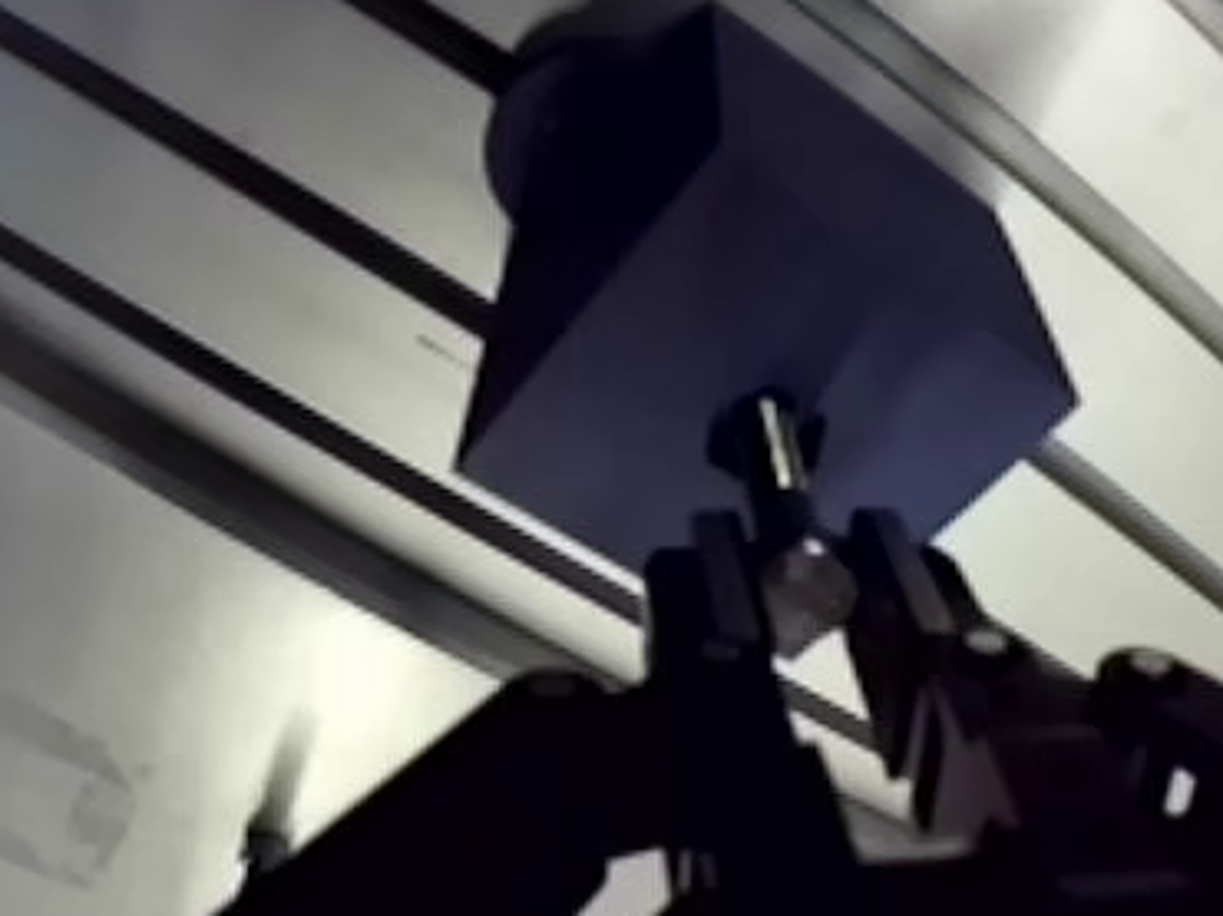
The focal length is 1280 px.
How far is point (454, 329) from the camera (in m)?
0.278
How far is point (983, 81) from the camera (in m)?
0.232
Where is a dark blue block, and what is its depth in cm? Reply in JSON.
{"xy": [751, 252], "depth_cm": 18.2}
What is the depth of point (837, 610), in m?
0.168
